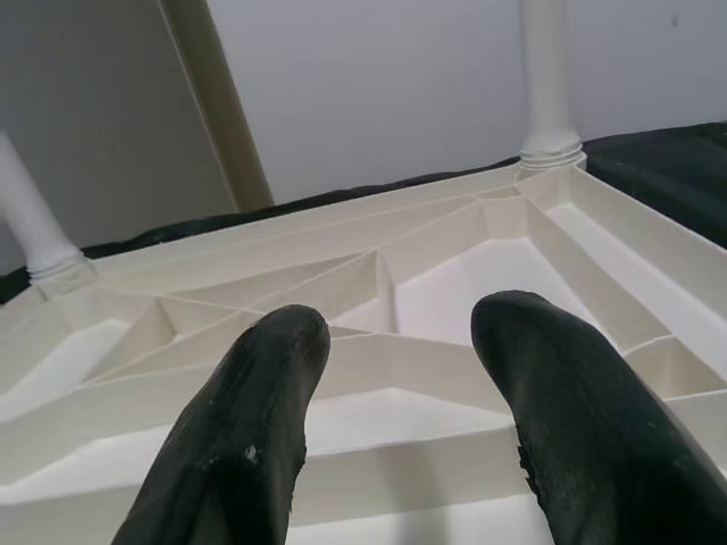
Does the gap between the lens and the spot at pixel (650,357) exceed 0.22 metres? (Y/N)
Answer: N
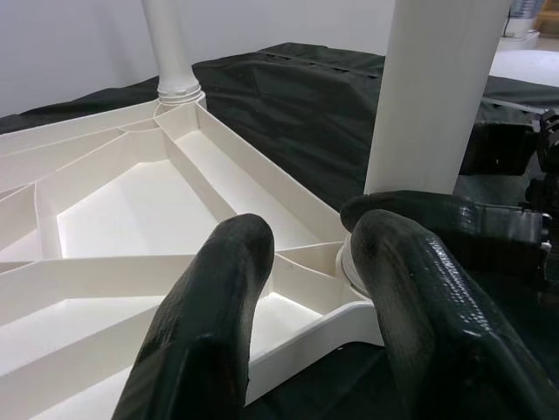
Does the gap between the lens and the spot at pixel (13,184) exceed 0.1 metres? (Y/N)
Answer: Y
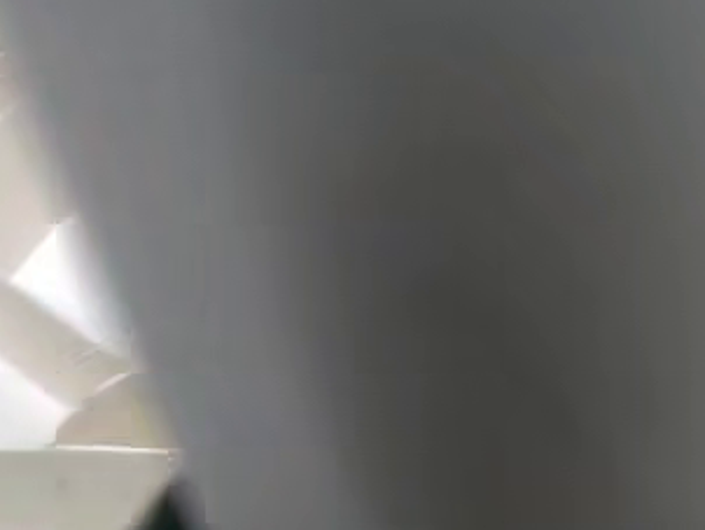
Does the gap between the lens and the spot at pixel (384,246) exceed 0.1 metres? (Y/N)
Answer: N
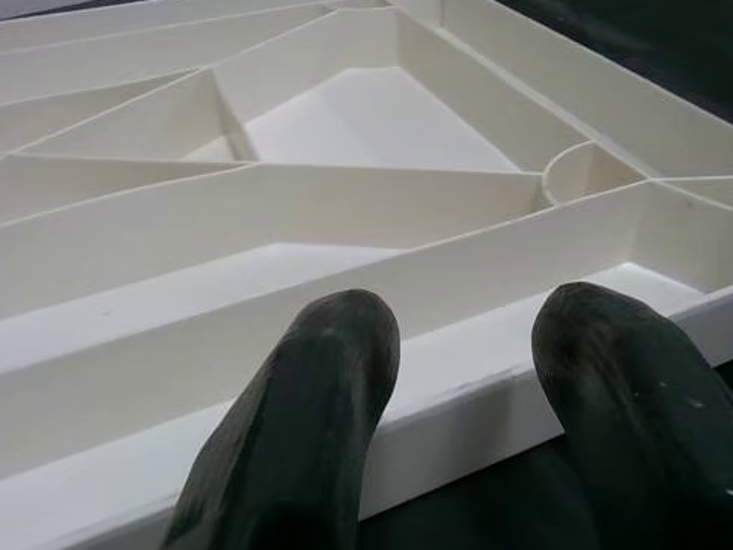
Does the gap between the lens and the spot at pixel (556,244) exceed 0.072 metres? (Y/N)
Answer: Y
